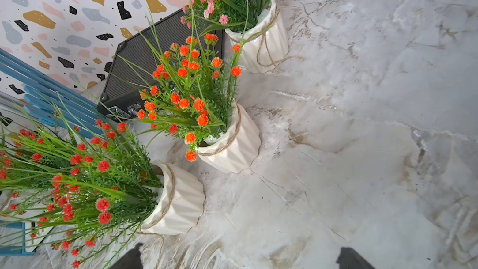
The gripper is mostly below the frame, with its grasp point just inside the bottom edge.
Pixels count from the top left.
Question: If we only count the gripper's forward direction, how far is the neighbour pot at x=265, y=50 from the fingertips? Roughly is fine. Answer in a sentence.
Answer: In the gripper's forward direction, the gap from the tips to the neighbour pot at x=265, y=50 measures 29 cm.

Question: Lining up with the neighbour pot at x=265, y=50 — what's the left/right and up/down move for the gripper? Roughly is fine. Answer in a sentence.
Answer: In the wrist camera view, aligning the jaws with the neighbour pot at x=265, y=50 takes a move of 3 cm right and 6 cm up.

